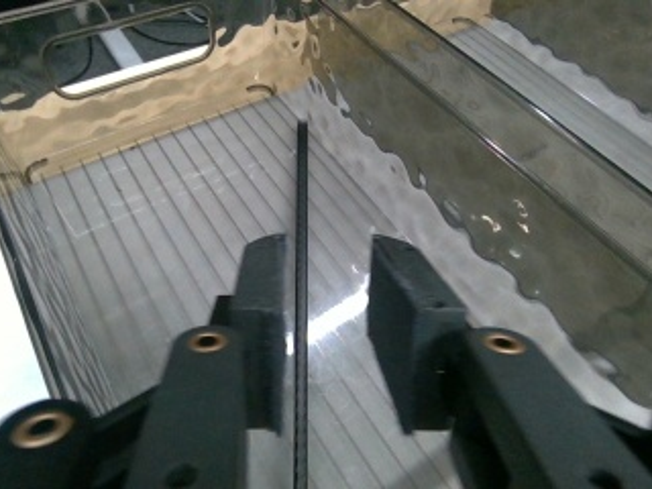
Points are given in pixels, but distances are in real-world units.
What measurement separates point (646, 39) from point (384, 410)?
260mm

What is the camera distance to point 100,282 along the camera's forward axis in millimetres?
191

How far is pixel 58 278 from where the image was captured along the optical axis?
0.578 feet

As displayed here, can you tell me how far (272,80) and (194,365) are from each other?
233mm

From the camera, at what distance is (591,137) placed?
0.288 m

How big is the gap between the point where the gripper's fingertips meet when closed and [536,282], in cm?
9.5

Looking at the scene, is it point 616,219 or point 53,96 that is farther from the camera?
point 53,96

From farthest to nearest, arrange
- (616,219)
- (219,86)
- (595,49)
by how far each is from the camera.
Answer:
(595,49), (219,86), (616,219)

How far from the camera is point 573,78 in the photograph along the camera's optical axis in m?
0.310

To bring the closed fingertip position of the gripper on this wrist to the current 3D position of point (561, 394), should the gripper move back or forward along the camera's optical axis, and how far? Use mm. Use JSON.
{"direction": "back", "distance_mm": 53}

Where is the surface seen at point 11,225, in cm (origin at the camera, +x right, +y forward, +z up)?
(-9.1, 12.0, 0.6)

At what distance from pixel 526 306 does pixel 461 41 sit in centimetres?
23.3

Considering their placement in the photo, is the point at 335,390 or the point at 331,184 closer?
the point at 335,390

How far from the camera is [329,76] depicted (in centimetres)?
22.3

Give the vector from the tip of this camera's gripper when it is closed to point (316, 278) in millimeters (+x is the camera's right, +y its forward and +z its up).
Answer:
(-5, 92, -8)

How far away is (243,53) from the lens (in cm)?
24.4

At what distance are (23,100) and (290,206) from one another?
5.33 inches

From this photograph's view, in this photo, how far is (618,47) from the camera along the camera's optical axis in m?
0.281

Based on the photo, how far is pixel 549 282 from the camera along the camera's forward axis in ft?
0.539

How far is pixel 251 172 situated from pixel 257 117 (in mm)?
44

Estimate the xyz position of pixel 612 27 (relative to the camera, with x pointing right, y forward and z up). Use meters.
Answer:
(0.171, 0.279, 0.130)

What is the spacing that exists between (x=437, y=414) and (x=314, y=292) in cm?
12.3

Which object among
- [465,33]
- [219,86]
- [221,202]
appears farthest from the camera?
[465,33]

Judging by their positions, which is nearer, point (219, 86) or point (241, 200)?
point (241, 200)

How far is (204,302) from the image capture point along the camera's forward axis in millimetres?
192

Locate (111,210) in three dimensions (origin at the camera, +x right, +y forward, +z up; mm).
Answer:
(-108, 213, 17)

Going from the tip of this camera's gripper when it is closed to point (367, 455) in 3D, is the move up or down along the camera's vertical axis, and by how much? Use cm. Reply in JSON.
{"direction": "down", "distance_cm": 7.2}
